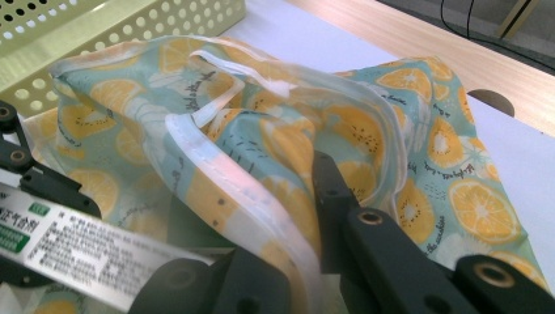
The range from the camera to the spot at <410, 204> is 20.3 centimetres.
The distance from the spot at <343, 141> to the spot at <410, 204> is 8.1 centimetres.
Of the spot at <490, 187> and the spot at <343, 141>, the more distant from the viewpoint is the spot at <490, 187>.
